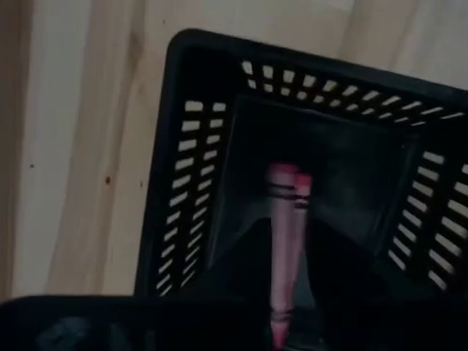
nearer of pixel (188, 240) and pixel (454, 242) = pixel (454, 242)
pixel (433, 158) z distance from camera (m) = 0.122
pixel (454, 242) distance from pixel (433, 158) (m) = 0.036
